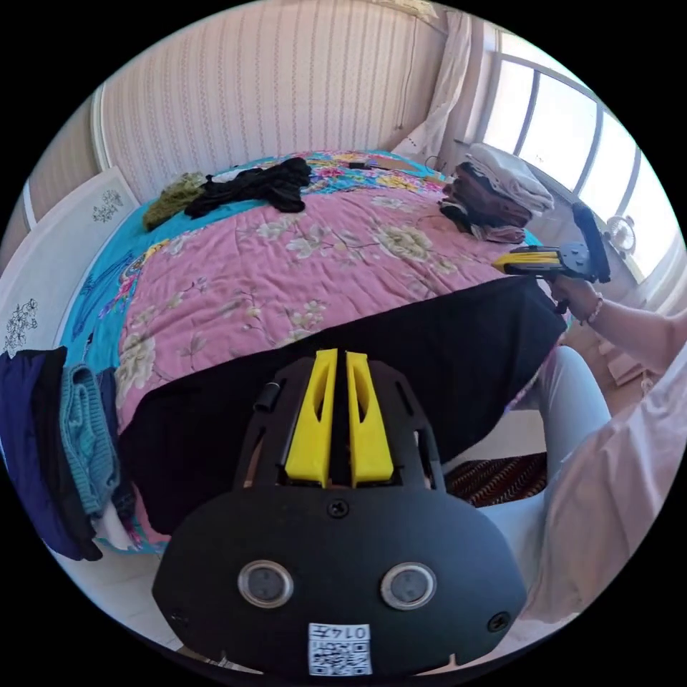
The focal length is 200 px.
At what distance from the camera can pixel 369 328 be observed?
34.1 cm

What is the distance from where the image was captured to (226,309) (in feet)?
1.20

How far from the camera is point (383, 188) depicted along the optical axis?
2.456 feet

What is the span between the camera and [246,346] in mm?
324

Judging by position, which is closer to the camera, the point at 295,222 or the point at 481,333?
the point at 481,333

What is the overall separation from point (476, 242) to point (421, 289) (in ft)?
1.39

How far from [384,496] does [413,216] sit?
2.625 feet

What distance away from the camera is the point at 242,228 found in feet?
1.71

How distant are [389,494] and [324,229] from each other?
24.69 inches

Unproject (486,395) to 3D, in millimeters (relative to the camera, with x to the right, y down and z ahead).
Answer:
(257, 82, 317)

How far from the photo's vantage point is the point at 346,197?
658 millimetres

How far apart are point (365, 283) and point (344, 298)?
0.231ft

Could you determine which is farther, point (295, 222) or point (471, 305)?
point (295, 222)

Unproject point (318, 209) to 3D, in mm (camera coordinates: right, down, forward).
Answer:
(-97, -484, 587)

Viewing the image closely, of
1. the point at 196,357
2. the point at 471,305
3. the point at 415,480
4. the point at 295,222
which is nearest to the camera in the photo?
the point at 415,480

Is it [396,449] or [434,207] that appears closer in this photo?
[396,449]

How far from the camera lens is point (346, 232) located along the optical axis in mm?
526

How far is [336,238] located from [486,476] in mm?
867

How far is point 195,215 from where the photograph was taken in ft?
2.01

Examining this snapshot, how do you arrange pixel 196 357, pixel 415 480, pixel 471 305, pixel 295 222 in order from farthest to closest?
1. pixel 295 222
2. pixel 471 305
3. pixel 196 357
4. pixel 415 480

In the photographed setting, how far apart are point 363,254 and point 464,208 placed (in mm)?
528

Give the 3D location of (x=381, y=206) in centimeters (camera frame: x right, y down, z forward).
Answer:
(12.4, -52.9, 62.4)

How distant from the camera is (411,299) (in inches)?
16.18
